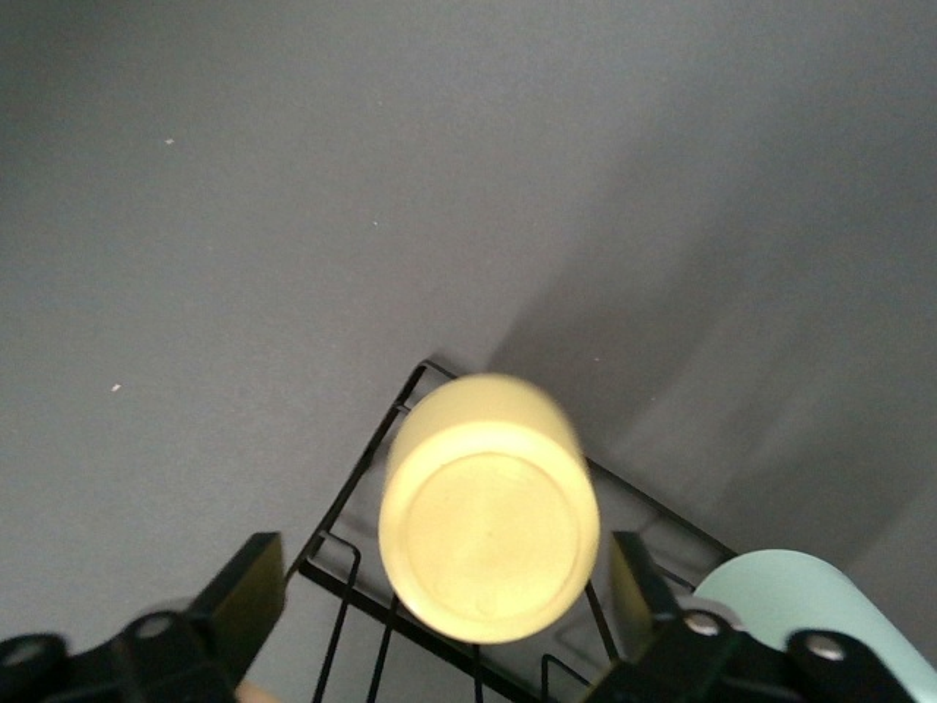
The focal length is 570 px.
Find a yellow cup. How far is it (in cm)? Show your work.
Position in the image: (489, 511)
Opposite edges: (382, 508), (596, 508)
Apparent size = 596 - 382 = 214 px
Real size ~ 5.7 cm
Depth = focal length * real size / apparent size = 570 * 5.7 / 214 = 15.2 cm
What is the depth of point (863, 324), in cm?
28.7
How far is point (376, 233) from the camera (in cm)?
28.7
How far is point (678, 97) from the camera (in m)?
0.276
